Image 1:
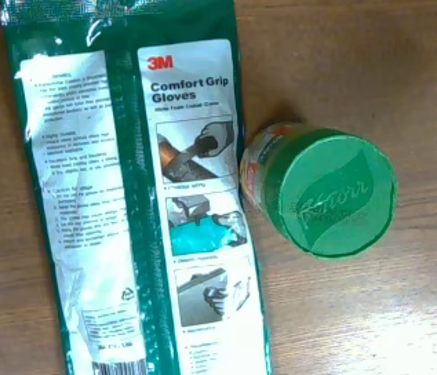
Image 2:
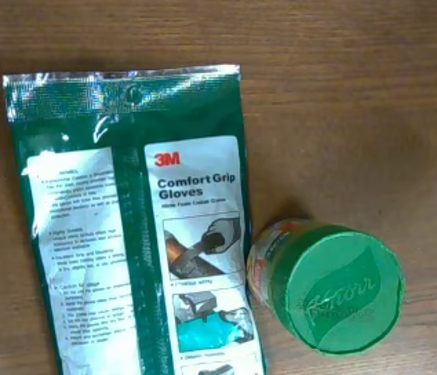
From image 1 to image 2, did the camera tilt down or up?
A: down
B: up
B: up
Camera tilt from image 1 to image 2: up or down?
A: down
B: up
B: up
